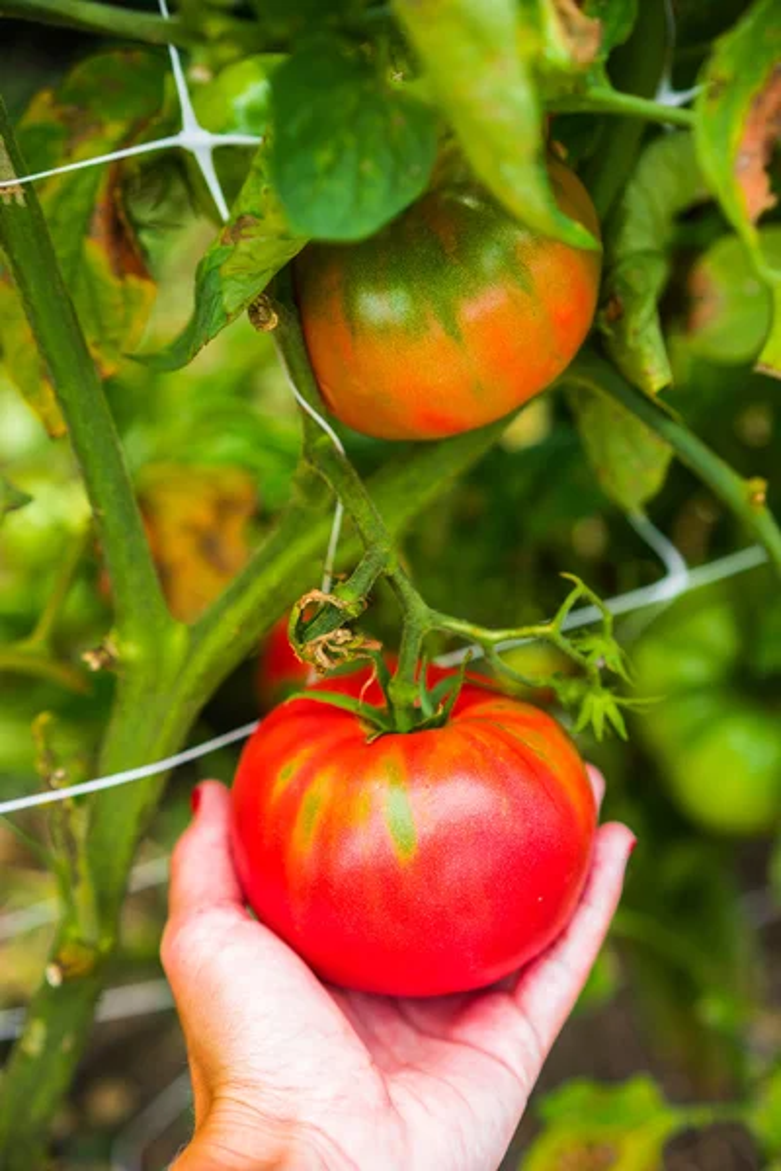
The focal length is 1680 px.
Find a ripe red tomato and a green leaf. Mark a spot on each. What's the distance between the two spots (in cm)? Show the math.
Ripe red tomato: at (412, 840), depth ≈ 44.2 cm
Green leaf: at (645, 258), depth ≈ 48.4 cm
Offset in the image plane ≈ 17.5 cm
Depth offset = 48.4 − 44.2 = 4.2 cm
Straight-line distance = √(offset in the image plane² + depth offset²) = √(17.5² + 4.2²) = 18.0 cm
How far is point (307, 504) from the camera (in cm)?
49.7
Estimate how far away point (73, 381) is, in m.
0.47
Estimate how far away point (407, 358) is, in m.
0.43
